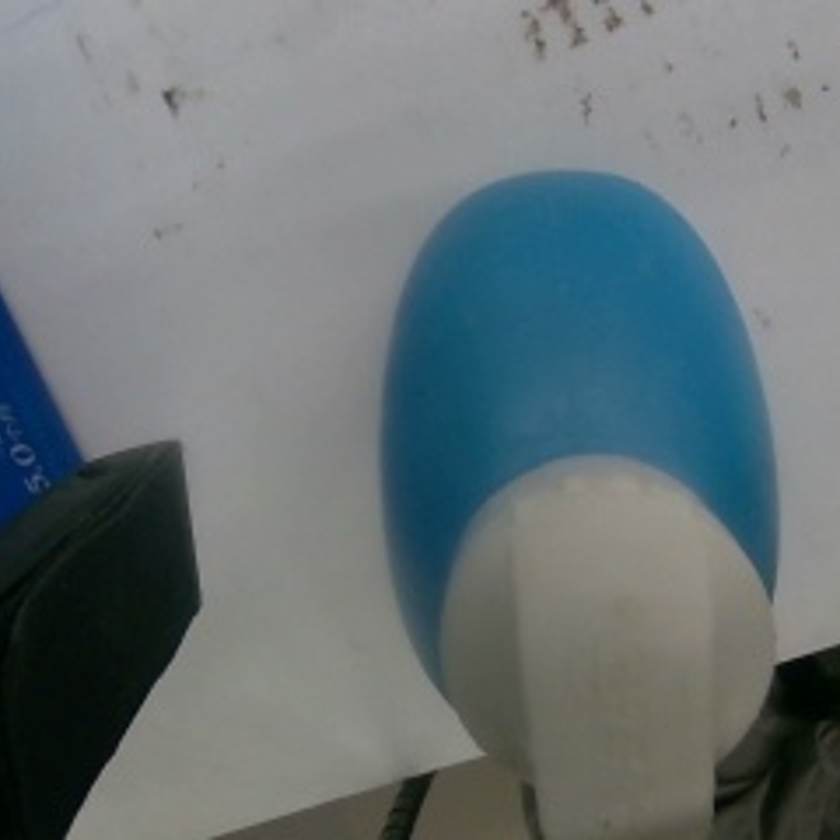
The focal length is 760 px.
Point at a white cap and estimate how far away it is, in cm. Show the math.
Pixel: (603, 642)
Opposite edges: (442, 647), (771, 647)
Size in the image = 771 - 442 = 329 px
True size ≈ 3.0 cm
Distance from the camera = focal length × true size / size in the image = 760 × 3.0 / 329 = 6.9 cm
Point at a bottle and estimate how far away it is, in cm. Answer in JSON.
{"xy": [579, 488], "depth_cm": 7.3}
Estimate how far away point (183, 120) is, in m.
0.245
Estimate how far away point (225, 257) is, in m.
0.254
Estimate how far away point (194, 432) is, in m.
0.269
